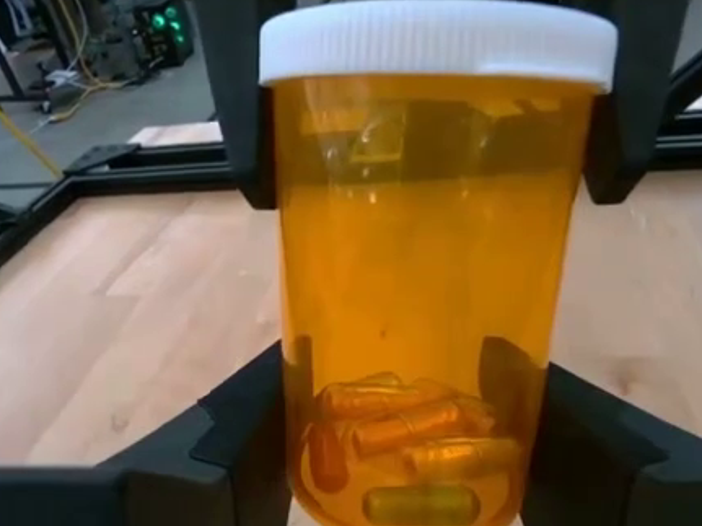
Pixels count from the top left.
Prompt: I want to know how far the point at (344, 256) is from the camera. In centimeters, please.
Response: That's 6.4 cm.

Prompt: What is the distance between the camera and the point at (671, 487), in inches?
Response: Roughly 2.1 in from the viewpoint.

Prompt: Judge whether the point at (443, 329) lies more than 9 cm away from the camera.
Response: No

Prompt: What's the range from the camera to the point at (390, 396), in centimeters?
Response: That's 6.6 cm.

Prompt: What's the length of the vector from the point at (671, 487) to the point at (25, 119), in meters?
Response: Around 4.437 m.

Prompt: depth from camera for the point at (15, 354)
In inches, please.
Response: 13.6 in from the camera.

